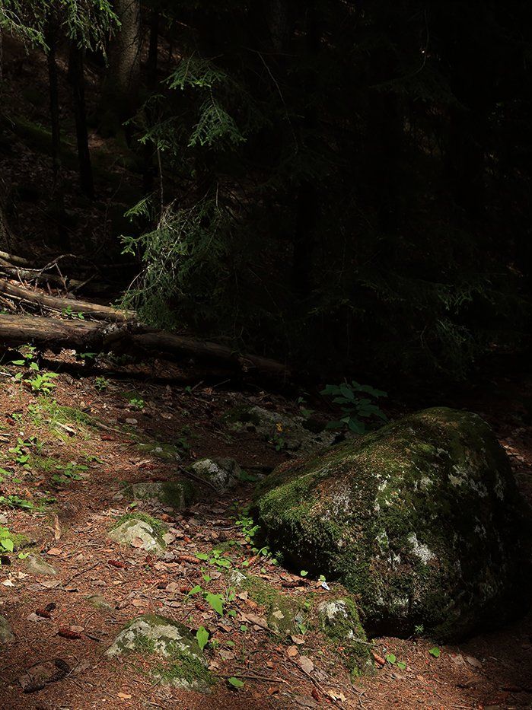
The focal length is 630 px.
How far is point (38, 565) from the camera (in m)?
4.133
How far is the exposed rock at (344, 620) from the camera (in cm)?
403.5
